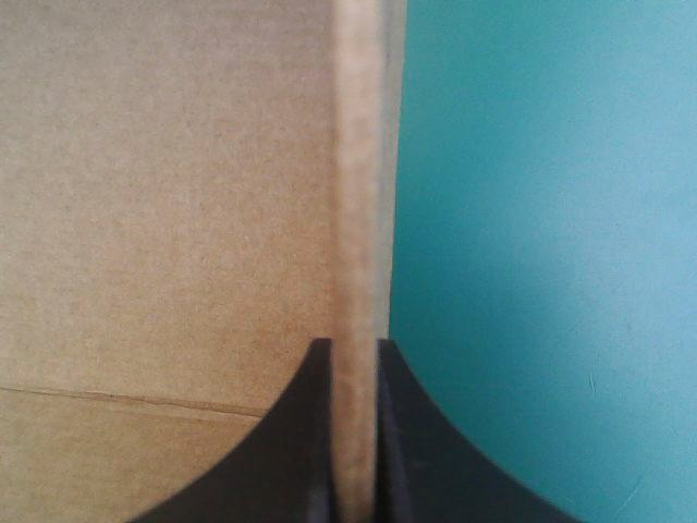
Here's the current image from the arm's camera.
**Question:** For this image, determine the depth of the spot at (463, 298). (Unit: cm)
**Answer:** 36.1 cm.

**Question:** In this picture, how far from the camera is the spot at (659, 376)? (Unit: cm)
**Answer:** 30.2 cm.

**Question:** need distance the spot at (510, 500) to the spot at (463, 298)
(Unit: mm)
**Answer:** 302 mm.

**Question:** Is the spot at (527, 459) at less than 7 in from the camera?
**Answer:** No.

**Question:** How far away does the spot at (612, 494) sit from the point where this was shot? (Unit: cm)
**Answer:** 29.5 cm.

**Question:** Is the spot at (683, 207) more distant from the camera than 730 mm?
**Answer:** No.

